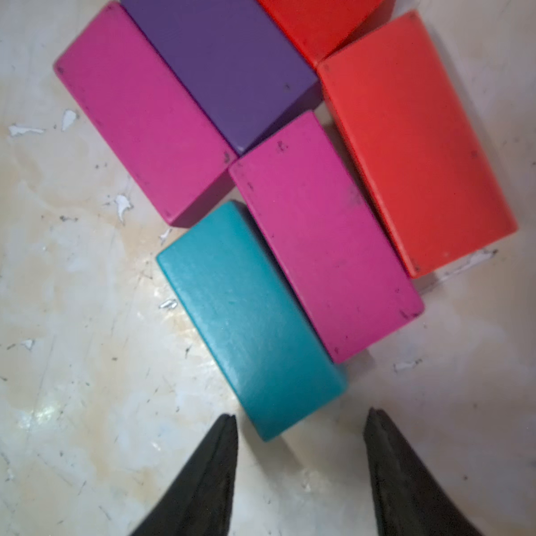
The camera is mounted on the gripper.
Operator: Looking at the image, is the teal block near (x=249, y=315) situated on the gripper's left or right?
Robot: left
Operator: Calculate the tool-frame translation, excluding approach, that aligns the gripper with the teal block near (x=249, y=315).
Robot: 0.015 m left, 0.036 m up
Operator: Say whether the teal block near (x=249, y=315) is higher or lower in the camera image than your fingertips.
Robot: higher
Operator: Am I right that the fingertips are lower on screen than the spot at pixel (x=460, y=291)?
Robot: yes
